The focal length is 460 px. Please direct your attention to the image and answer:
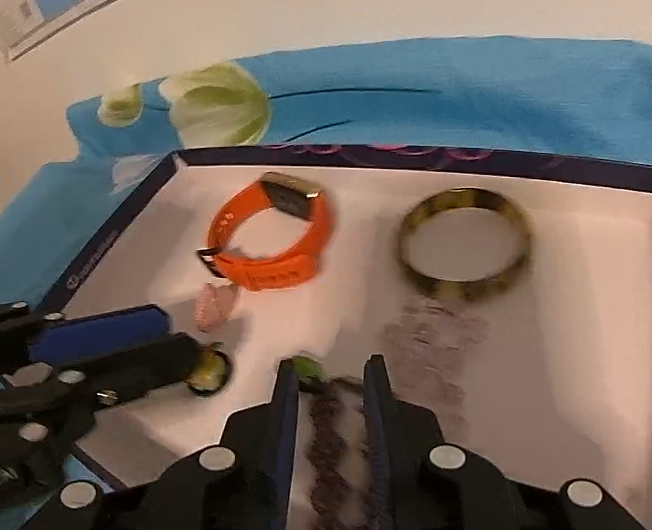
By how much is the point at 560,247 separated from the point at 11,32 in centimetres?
65.6

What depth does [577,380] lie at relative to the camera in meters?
0.138

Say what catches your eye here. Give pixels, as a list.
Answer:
- purple beaded bracelet (333, 458)

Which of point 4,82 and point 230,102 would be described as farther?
point 4,82

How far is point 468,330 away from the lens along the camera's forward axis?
16.2 cm

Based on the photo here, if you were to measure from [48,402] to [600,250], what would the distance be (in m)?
0.210

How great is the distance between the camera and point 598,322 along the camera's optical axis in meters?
0.149

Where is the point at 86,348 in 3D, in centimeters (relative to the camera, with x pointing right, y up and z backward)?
(-9.5, -3.3, -16.0)

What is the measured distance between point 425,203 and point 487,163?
0.035 meters

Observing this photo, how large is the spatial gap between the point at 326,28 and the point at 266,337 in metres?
0.221

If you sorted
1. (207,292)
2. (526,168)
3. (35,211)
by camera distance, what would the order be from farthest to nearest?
(35,211) > (207,292) > (526,168)

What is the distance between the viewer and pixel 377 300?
190 millimetres

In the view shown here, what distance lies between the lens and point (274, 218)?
0.819 ft

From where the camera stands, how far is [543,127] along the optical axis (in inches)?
9.32

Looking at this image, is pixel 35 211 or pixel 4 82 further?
pixel 4 82

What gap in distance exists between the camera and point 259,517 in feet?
0.224

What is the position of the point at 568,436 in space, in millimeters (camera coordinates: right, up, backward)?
(80, -57, -127)

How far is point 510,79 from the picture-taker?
0.763 ft
